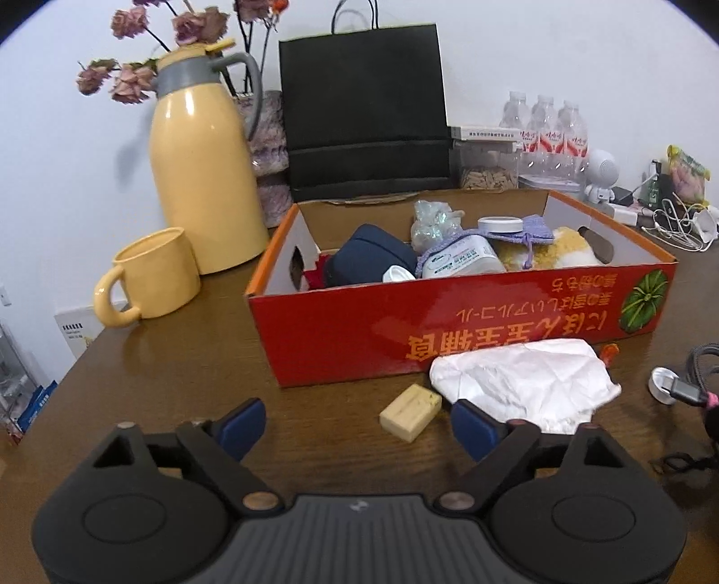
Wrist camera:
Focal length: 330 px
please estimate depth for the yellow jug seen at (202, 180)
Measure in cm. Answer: Roughly 34.3 cm
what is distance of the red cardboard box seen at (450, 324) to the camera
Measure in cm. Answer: Roughly 19.2 cm
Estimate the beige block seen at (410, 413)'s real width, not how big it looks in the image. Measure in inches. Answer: Roughly 0.9 in
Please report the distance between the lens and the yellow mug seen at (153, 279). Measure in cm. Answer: Roughly 30.5 cm
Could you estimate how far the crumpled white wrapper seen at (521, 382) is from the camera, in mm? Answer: Roughly 170 mm
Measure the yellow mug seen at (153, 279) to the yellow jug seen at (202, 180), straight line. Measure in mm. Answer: Roughly 134 mm
